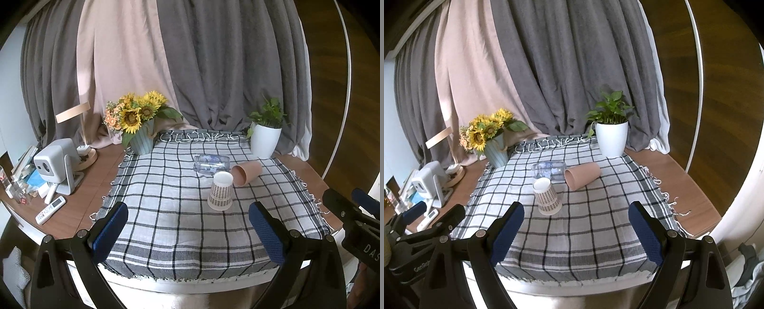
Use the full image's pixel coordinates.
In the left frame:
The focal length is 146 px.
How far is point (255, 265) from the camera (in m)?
0.247
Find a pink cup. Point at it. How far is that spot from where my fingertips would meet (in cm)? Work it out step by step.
Where the fingertips would meet: at (187, 199), depth ~ 13.1 cm
Pink cup: at (247, 171), depth ~ 42.8 cm
Ahead = object depth - fingertip depth = 42.8 - 13.1 = 29.7 cm
Right of the fingertips ~ 18.4 cm
Down from the fingertips ~ -0.1 cm
Distance = sqrt(ahead**2 + right**2 + down**2) = sqrt(29.7**2 + 18.4**2 + (-0.1)**2) = 34.9 cm
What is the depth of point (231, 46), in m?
0.459
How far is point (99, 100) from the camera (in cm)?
64.7
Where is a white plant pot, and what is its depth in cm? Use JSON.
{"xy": [264, 140], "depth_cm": 55.0}
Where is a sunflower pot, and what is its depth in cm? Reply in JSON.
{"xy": [142, 140], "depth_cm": 60.3}
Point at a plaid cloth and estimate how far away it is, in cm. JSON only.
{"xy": [166, 214], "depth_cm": 37.8}
